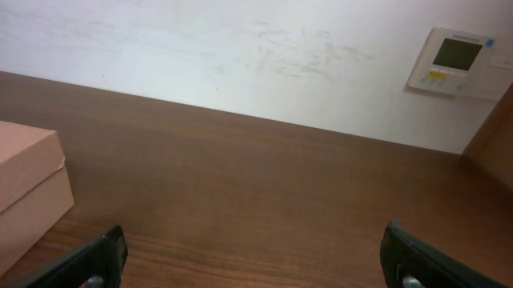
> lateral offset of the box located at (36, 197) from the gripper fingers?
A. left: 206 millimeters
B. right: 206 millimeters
A. left: 206 millimeters
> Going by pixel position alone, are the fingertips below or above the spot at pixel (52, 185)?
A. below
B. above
A. below
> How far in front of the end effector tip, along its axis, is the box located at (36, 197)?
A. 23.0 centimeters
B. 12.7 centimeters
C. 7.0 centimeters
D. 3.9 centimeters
B. 12.7 centimeters
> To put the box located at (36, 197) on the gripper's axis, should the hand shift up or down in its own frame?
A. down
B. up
A. down
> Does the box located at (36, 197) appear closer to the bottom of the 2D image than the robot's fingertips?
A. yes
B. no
B. no
